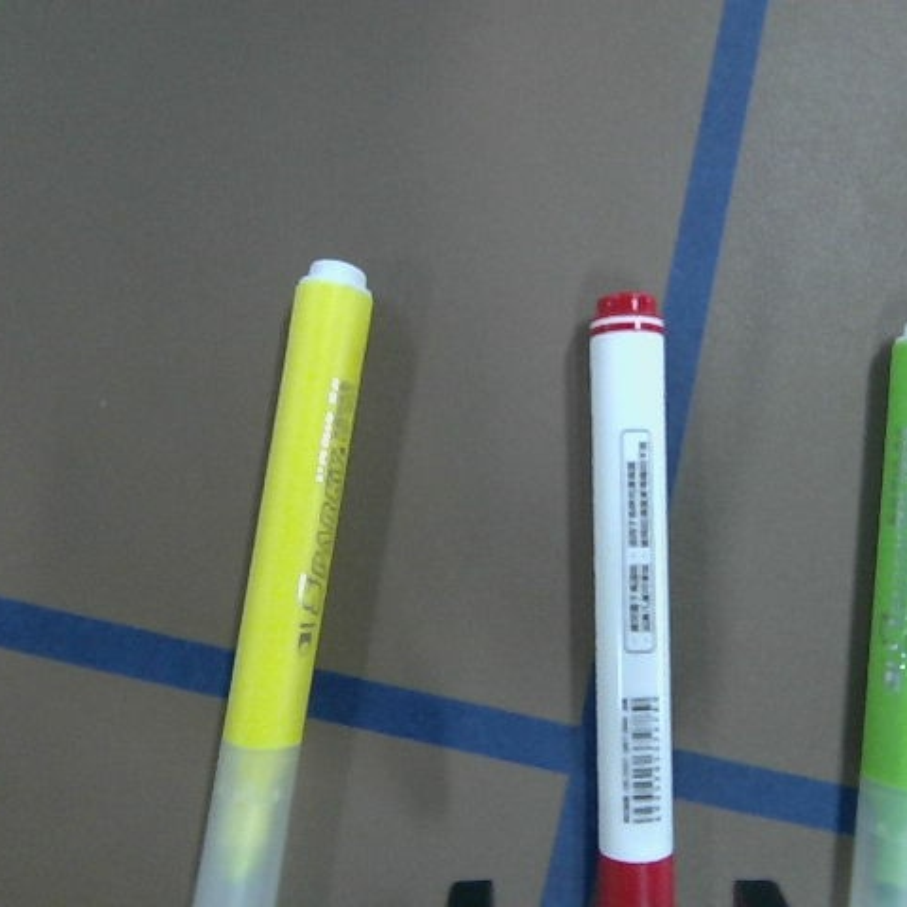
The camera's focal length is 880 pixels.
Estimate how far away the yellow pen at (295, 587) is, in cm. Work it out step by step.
Real span ≈ 1.5 cm
Edges: (249, 580), (323, 592)
Span in the image = √((323 - 249)² + (592 - 580)²) = 75 px
Distance from the camera = focal length · real span / span in the image = 880 · 1.5 / 75 = 17.6 cm
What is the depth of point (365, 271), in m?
0.19
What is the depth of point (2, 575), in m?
0.18
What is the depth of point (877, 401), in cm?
19.4
